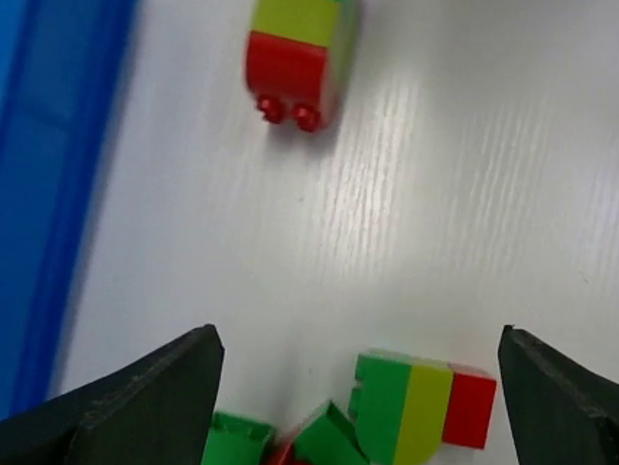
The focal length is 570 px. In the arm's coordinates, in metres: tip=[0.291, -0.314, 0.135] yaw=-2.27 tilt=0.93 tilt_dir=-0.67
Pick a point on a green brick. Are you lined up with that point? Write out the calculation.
Green brick: at (325, 442)
Going straight down, the gripper lands at: (378, 325)
Gap right in the image ≈ -0.022 m
Gap up in the image ≈ -0.050 m
Image right, in the arm's axes = (cos(yaw), sin(yaw)) = (cos(-2.27), sin(-2.27)) = (-0.644, -0.765)
Image up, in the arm's axes = (-sin(yaw), cos(yaw)) = (0.765, -0.644)
Move = gap right × image right + gap up × image up = -0.022 × (-0.644, -0.765) + (-0.050) × (0.765, -0.644) = (-0.024, 0.049) m
Target = tip + move = (0.291, -0.314) + (-0.024, 0.049) = (0.267, -0.265) m
Distance to move = √((-0.024)² + 0.049²) = 0.055 m
Lined up (within 0.02 m)? 0.055 ≥ 0.02, so no
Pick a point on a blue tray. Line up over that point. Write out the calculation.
Blue tray: at (23, 6)
Going straight down, the gripper lands at: (378, 325)
Gap right in the image ≈ -0.119 m
Gap up in the image ≈ 0.115 m
Image right, in the arm's axes = (cos(yaw), sin(yaw)) = (cos(-2.27), sin(-2.27)) = (-0.644, -0.765)
Image up, in the arm's axes = (-sin(yaw), cos(yaw)) = (0.765, -0.644)
Move = gap right × image right + gap up × image up = -0.119 × (-0.644, -0.765) + 0.115 × (0.765, -0.644) = (0.165, 0.017) m
Target = tip + move = (0.291, -0.314) + (0.165, 0.017) = (0.456, -0.297) m
Distance to move = √(0.165² + 0.017²) = 0.166 m
Lined up before moving (within 0.02 m)? 0.166 ≥ 0.02, so no
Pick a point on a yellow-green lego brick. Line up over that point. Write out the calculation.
Yellow-green lego brick: at (299, 16)
Going straight down, the gripper lands at: (378, 325)
Gap right in the image ≈ -0.026 m
Gap up in the image ≈ 0.122 m
Image right, in the arm's axes = (cos(yaw), sin(yaw)) = (cos(-2.27), sin(-2.27)) = (-0.644, -0.765)
Image up, in the arm's axes = (-sin(yaw), cos(yaw)) = (0.765, -0.644)
Move = gap right × image right + gap up × image up = -0.026 × (-0.644, -0.765) + 0.122 × (0.765, -0.644) = (0.110, -0.059) m
Target = tip + move = (0.291, -0.314) + (0.110, -0.059) = (0.401, -0.373) m
Distance to move = √(0.110² + (-0.059)²) = 0.125 m
Lined up before moving (within 0.02 m)? 0.125 ≥ 0.02, so no
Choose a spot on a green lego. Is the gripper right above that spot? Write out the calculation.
Green lego: at (238, 442)
Going straight down, the gripper lands at: (378, 325)
Gap right in the image ≈ -0.060 m
Gap up in the image ≈ -0.049 m
Image right, in the arm's axes = (cos(yaw), sin(yaw)) = (cos(-2.27), sin(-2.27)) = (-0.644, -0.765)
Image up, in the arm's axes = (-sin(yaw), cos(yaw)) = (0.765, -0.644)
Move = gap right × image right + gap up × image up = -0.060 × (-0.644, -0.765) + (-0.049) × (0.765, -0.644) = (0.001, 0.077) m
Target = tip + move = (0.291, -0.314) + (0.001, 0.077) = (0.292, -0.237) m
Distance to move = √(0.001² + 0.077²) = 0.077 m
Lined up (within 0.02 m)? 0.077 ≥ 0.02, so no
